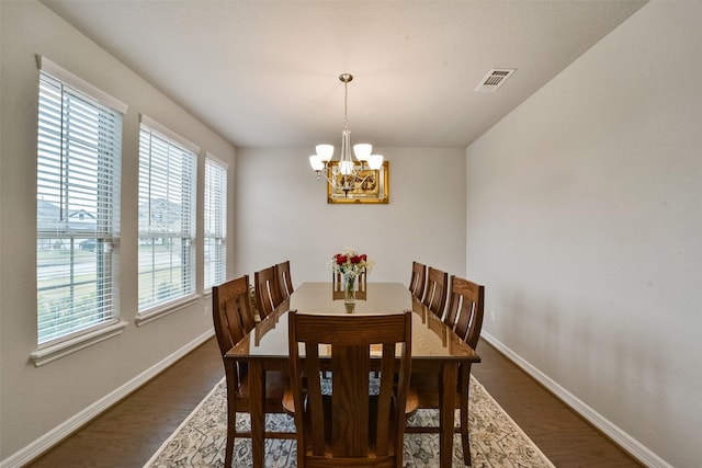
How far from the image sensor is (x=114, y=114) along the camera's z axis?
2338 millimetres

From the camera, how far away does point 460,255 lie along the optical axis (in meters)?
4.54

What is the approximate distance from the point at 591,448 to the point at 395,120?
3.18 meters

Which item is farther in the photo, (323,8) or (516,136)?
(516,136)

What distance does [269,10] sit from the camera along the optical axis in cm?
177

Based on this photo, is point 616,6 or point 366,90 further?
point 366,90

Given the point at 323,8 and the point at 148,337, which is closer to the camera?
the point at 323,8

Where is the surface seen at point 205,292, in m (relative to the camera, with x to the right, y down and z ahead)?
(-1.73, 0.69, 3.66)

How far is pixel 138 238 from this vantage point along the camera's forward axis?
8.40 feet

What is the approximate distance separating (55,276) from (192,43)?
1728mm

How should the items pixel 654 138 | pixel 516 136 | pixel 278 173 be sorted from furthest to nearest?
pixel 278 173, pixel 516 136, pixel 654 138

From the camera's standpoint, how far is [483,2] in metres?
1.71

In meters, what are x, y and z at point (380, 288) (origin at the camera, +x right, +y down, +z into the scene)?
(0.28, 0.52, 2.92)

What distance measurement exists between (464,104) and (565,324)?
2.17 meters

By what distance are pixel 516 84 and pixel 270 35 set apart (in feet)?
6.75

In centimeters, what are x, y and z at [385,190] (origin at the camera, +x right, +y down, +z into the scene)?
(51, -65, 452)

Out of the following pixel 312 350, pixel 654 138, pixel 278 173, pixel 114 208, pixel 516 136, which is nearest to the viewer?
pixel 312 350

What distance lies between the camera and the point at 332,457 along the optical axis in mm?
1166

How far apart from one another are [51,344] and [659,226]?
3.54m

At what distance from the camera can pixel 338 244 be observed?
4562 millimetres

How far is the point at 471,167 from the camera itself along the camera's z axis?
14.4 ft

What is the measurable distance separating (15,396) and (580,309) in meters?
3.53

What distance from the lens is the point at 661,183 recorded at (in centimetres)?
167
